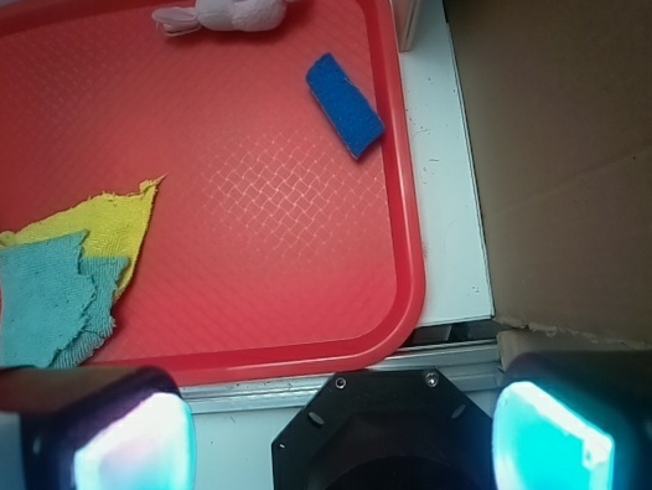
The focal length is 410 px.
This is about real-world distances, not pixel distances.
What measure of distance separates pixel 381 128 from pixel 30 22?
305mm

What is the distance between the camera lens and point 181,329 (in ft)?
0.975

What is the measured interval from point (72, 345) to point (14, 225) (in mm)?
107

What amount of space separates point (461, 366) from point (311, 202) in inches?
6.35

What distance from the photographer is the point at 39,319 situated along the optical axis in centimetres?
29.6

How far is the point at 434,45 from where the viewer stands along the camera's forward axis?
1.003 ft

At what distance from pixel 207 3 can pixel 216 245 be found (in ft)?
0.576

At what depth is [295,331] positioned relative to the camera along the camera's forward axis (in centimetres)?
29.6

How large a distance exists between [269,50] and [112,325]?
238 millimetres

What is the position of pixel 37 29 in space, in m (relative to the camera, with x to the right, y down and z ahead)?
(-0.241, -0.180, 0.320)

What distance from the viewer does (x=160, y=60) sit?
0.313 metres

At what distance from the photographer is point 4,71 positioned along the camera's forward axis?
0.317m

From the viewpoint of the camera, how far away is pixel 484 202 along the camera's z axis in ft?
0.932

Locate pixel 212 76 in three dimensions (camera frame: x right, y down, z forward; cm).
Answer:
(-8.7, -13.0, 31.1)

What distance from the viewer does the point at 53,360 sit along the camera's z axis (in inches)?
11.58

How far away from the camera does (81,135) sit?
310mm

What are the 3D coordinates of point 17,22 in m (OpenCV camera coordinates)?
(-0.258, -0.186, 0.315)

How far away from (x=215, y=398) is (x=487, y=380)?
197 millimetres
